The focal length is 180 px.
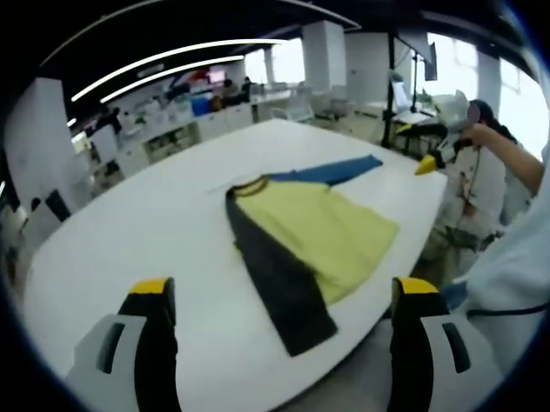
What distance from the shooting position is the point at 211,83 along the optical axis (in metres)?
4.103

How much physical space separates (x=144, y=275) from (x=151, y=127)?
2.197m

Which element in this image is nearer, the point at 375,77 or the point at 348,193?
the point at 348,193

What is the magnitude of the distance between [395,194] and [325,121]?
396.5 centimetres

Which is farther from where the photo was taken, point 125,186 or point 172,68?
point 172,68

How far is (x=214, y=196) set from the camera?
1.865 feet

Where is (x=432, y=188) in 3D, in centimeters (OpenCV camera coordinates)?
(54.4, -5.8, 46.8)

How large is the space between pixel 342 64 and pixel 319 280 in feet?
15.858

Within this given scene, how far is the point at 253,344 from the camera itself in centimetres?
23.2

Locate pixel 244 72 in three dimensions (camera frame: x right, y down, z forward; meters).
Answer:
(-1.227, -5.057, 5.630)

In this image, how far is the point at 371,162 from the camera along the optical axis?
0.629 meters

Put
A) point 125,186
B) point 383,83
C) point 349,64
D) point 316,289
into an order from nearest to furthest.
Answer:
point 316,289
point 125,186
point 383,83
point 349,64

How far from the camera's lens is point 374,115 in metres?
4.051

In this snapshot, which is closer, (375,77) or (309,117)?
(309,117)

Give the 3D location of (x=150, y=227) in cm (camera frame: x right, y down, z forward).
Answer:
(-38.6, 6.8, 47.9)

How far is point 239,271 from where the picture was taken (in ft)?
1.140

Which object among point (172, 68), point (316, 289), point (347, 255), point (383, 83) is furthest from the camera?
point (172, 68)

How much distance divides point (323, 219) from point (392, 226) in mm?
175

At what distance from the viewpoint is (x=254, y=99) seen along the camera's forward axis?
2602 millimetres

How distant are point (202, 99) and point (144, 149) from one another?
101.4 centimetres

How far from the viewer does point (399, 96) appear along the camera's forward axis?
28.64 inches

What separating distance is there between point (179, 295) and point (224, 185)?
0.396 metres

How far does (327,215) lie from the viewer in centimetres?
44.1
